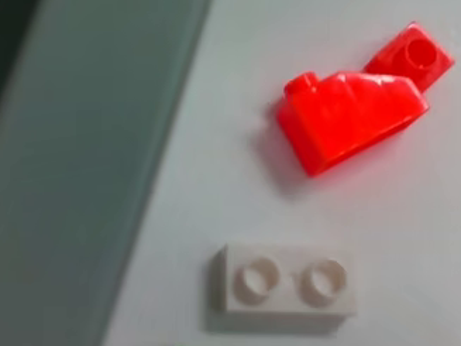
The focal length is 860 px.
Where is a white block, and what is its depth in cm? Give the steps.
Position in the image: (269, 277)
Opposite edges: (223, 277), (351, 282)
Apparent size = √((351 − 223)² + (282 − 277)²) = 128 px
True size ≈ 3.0 cm
Depth = focal length × true size ÷ apparent size = 860 × 3.0 ÷ 128 = 20.2 cm
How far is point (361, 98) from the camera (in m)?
0.22
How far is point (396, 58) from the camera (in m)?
0.23
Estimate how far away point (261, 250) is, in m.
0.20
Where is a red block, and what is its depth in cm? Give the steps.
Position in the image: (415, 57)
Opposite edges: (388, 45), (429, 86)
Apparent size = √((429 − 388)² + (86 − 45)²) = 58 px
True size ≈ 1.5 cm
Depth = focal length × true size ÷ apparent size = 860 × 1.5 ÷ 58 = 22.2 cm
